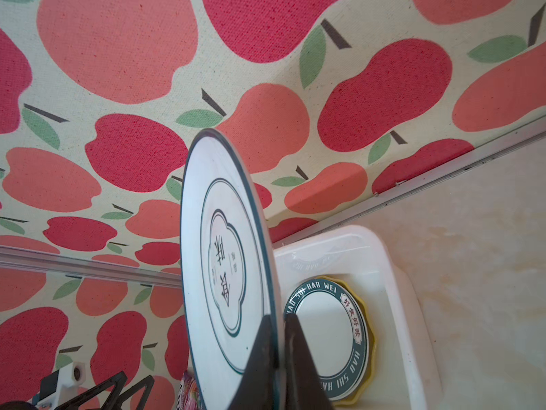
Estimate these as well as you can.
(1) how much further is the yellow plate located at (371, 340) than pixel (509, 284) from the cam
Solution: 6.9cm
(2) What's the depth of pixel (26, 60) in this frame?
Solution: 28.2cm
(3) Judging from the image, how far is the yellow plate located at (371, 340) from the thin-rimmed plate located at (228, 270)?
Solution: 34.1cm
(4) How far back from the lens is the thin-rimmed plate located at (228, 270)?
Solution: 15.4cm
